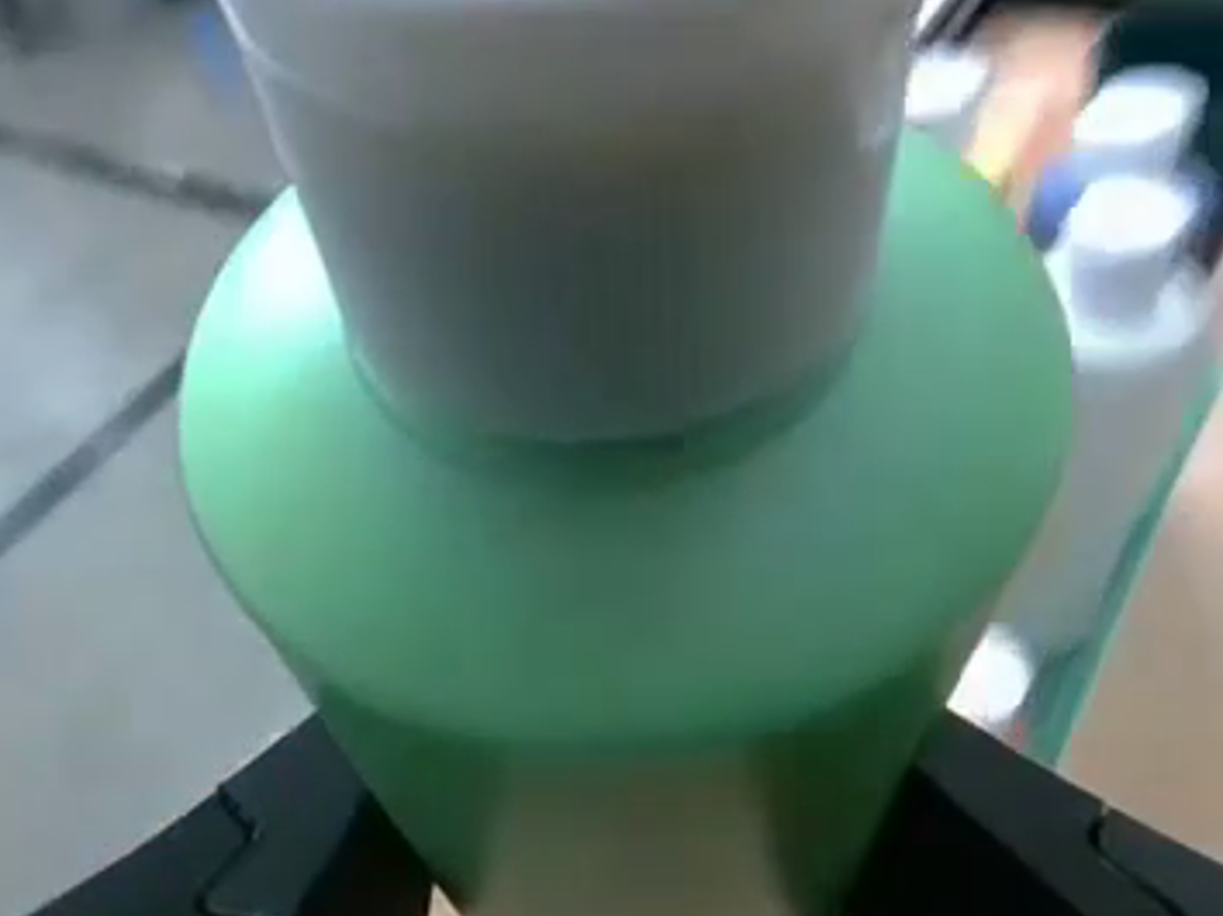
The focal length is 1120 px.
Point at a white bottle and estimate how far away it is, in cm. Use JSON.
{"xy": [1127, 281], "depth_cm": 28.0}
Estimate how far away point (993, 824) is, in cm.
7.2
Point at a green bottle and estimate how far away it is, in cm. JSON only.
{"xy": [630, 388], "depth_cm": 4.6}
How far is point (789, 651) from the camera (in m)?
0.048
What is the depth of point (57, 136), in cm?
266.4
